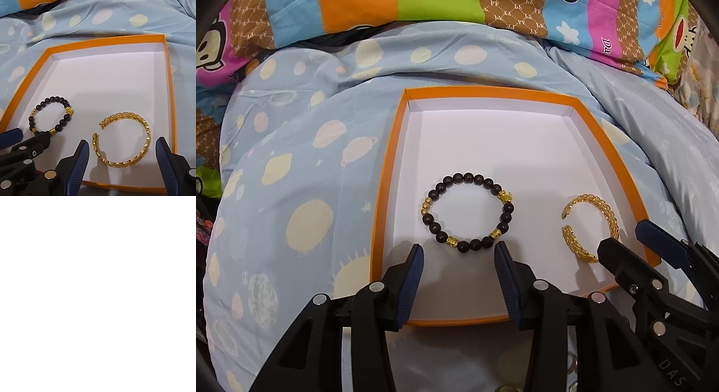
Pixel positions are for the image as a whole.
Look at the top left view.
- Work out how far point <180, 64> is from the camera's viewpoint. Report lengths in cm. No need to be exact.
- 20 centimetres
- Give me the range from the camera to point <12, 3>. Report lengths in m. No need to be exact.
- 0.37 metres
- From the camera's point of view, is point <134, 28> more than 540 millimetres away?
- No
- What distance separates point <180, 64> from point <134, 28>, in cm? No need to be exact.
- 12 centimetres
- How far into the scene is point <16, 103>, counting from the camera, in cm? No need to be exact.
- 22 centimetres
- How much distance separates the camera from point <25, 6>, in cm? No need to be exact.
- 38 centimetres
